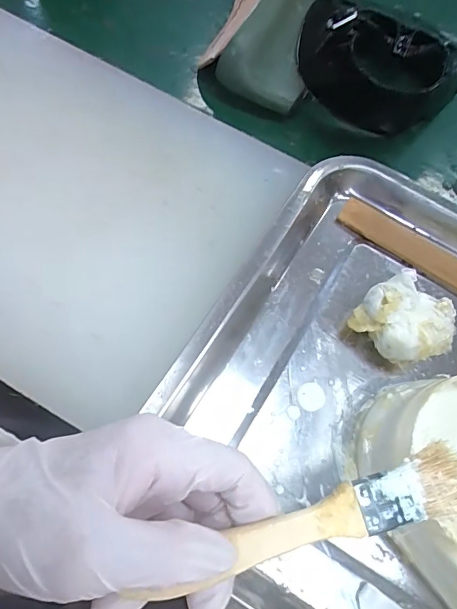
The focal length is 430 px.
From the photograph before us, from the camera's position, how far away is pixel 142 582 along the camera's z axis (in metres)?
0.145

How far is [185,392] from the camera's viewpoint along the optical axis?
24.8cm

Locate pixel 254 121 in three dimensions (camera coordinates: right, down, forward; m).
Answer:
(0.024, -0.169, 0.402)

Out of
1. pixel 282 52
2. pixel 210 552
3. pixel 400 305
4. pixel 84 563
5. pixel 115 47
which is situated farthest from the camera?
pixel 115 47

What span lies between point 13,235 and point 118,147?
9.9cm

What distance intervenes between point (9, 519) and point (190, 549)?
0.204 feet

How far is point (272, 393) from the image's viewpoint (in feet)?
0.851

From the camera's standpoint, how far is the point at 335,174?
0.306 meters

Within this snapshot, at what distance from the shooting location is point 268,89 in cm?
38.7

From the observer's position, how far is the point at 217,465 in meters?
0.167

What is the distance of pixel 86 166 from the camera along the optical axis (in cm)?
32.2

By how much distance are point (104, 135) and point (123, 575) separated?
11.49 inches

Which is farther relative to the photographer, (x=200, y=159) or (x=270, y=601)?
(x=200, y=159)

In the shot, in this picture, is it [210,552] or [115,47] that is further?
[115,47]

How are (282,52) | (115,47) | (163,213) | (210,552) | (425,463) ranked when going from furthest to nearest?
(115,47)
(282,52)
(163,213)
(425,463)
(210,552)

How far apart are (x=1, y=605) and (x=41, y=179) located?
10.69 inches

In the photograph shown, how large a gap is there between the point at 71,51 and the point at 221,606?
40.4 centimetres

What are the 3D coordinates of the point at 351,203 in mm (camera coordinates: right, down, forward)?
(89, -73, 310)

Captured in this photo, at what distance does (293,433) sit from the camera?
250 millimetres

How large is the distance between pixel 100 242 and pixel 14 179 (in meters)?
0.079

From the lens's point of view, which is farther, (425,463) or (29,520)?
(425,463)

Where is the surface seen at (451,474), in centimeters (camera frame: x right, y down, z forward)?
(9.3, 7.1, 17.7)

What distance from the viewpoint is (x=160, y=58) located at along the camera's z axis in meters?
0.507
